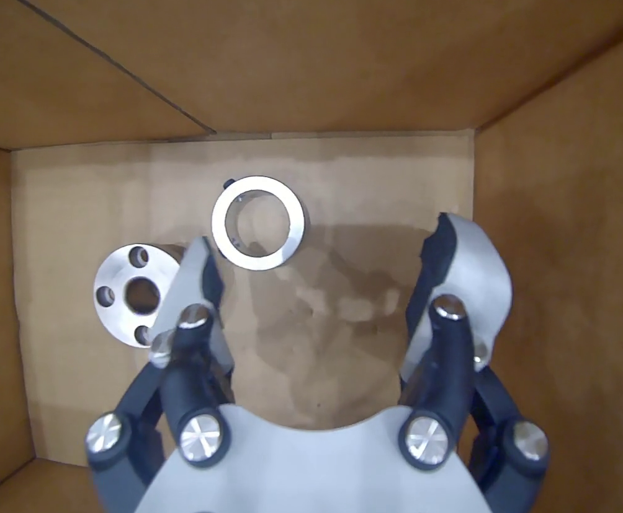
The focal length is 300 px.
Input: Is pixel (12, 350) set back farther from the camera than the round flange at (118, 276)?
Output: yes
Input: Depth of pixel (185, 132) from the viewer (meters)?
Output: Looks like 0.161 m.
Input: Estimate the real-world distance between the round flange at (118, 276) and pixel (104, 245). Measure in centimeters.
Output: ~3.4 cm
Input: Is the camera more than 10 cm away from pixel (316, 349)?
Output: yes
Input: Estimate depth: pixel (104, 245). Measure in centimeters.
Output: The depth is 18.6 cm.
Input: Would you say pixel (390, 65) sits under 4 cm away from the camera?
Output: no
